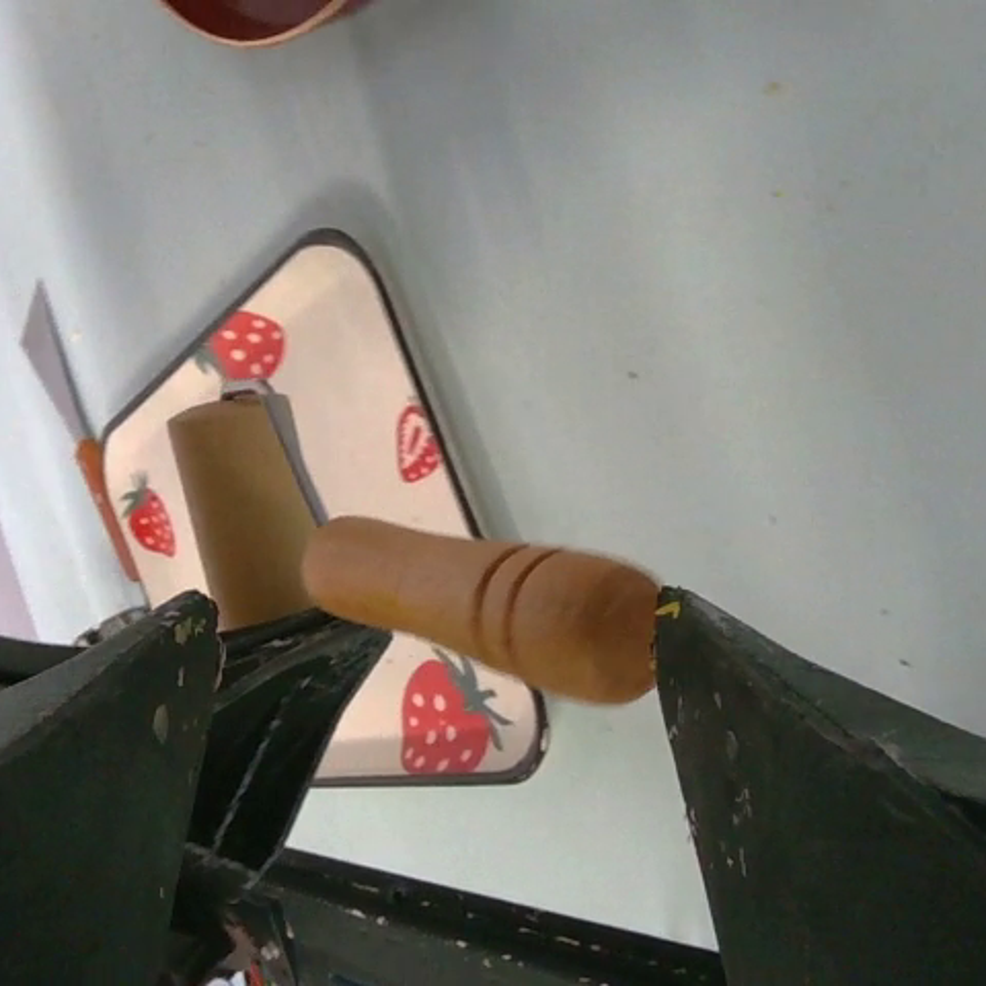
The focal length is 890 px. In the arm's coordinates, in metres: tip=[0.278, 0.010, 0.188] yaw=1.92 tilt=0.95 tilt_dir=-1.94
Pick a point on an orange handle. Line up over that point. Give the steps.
Orange handle: pixel (543, 611)
Spot straight below the gripper: (555, 550)
Gap right in the picture ≈ 0.004 m
Gap up in the picture ≈ -0.009 m
Picture right, in the arm's axes = (cos(yaw), sin(yaw)) = (cos(1.92), sin(1.92)) = (-0.342, 0.940)
Picture up, in the arm's axes = (-sin(yaw), cos(yaw)) = (-0.940, -0.342)
Move = gap right × picture right + gap up × picture up = 0.004 × (-0.342, 0.940) + (-0.009) × (-0.940, -0.342) = (0.007, 0.007) m
New position = tip + move = (0.278, 0.010) + (0.007, 0.007) = (0.285, 0.017) m
Distance to move = √(0.007² + 0.007²) = 0.010 m
Already lined up (within 0.02 m)? 0.010 < 0.02, so yes
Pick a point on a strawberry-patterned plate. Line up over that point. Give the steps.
Strawberry-patterned plate: pixel (446, 719)
Spot straight below the gripper: (555, 550)
Gap right in the picture ≈ -0.175 m
Gap up in the picture ≈ -0.181 m
Picture right, in the arm's axes = (cos(yaw), sin(yaw)) = (cos(1.92), sin(1.92)) = (-0.342, 0.940)
Picture up, in the arm's axes = (-sin(yaw), cos(yaw)) = (-0.940, -0.342)
Move = gap right × picture right + gap up × picture up = -0.175 × (-0.342, 0.940) + (-0.181) × (-0.940, -0.342) = (0.230, -0.103) m
New position = tip + move = (0.278, 0.010) + (0.230, -0.103) = (0.508, -0.093) m
Distance to move = √(0.230² + (-0.103)²) = 0.252 m
Already lined up (within 0.02 m)? 0.252 ≥ 0.02, so no
